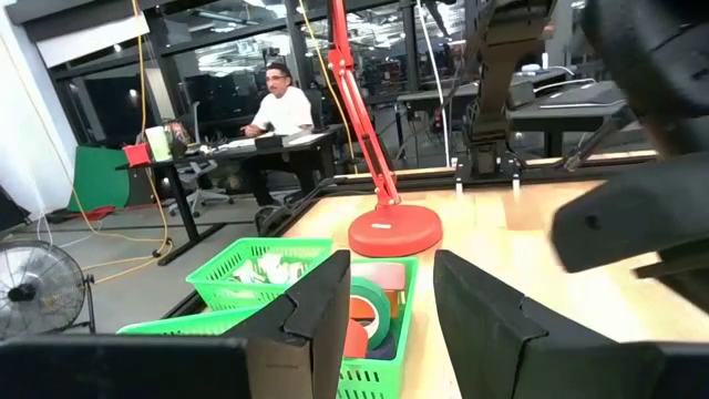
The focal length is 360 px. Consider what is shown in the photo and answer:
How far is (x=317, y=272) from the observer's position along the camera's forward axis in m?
0.089

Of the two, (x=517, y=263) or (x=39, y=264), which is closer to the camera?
(x=517, y=263)

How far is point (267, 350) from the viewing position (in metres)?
0.045

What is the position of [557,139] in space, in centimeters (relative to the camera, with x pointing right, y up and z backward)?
(64.0, 20.3, -114.0)

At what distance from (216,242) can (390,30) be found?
2.359 metres

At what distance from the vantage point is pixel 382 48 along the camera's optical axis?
3220mm

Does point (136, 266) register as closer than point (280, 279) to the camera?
No

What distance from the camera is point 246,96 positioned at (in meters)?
3.704

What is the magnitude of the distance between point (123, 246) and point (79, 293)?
1.612 metres

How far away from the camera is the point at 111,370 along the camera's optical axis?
36 millimetres

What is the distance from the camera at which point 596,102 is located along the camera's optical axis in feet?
3.580

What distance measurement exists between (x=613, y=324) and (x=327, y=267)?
1.181 feet

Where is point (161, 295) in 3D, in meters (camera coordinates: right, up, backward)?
(-1.223, -0.577, -2.214)

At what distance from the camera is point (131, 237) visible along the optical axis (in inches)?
129.78

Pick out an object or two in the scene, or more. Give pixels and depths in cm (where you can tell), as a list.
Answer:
- table (499, 246): 50.2 cm
- green basket (382, 355)

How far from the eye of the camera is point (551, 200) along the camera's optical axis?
0.622m

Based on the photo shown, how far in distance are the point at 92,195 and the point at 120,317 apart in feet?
5.816

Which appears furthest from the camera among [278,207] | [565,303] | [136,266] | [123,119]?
[123,119]
